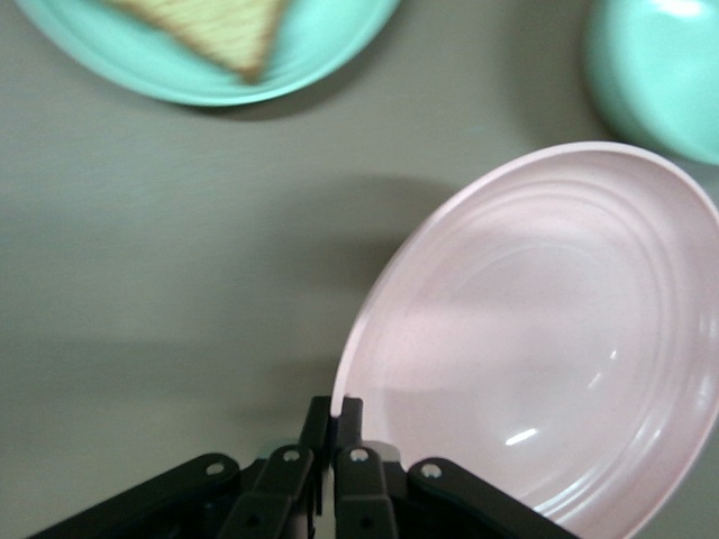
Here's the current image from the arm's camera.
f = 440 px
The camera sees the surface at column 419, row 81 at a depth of twenty-four centimetres.
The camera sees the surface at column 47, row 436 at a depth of twenty-four centimetres.
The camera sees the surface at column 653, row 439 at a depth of twenty-one centimetres.
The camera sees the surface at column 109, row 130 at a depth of twenty-three centimetres.
